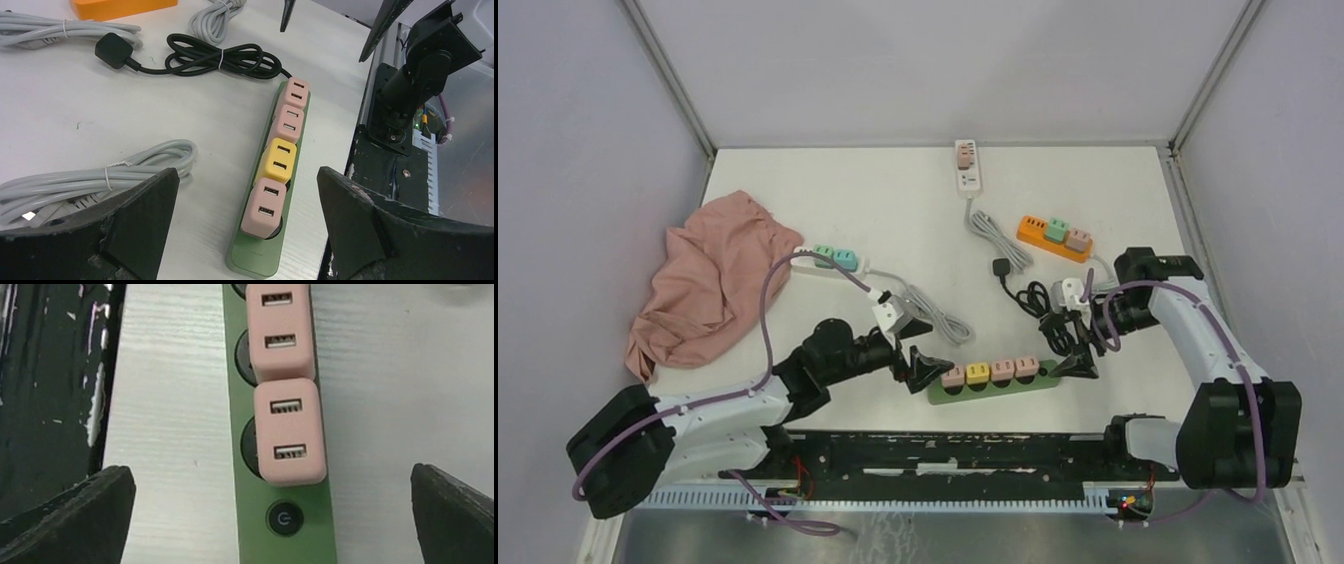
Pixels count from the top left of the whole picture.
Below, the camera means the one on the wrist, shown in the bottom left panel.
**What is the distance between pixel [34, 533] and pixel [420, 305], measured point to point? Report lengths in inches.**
Somewhere around 9.6 inches.

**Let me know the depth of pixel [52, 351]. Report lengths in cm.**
Close to 30.2 centimetres.

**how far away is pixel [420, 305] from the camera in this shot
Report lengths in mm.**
The depth is 279 millimetres.

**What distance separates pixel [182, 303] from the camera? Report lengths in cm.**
29.8 centimetres.

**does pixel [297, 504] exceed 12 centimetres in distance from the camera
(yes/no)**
Yes

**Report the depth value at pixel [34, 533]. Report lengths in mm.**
The camera is 95 millimetres from pixel [34, 533].

